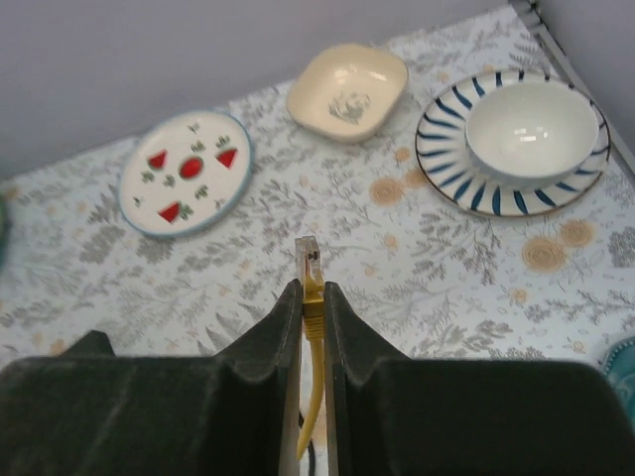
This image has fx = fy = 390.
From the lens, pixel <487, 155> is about 16.4 inches away.
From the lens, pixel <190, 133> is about 22.8 inches away.
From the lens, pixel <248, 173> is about 20.2 inches away.
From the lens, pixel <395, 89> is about 19.8 inches away.
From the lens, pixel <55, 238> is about 22.5 inches away.
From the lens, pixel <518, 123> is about 16.7 inches away.
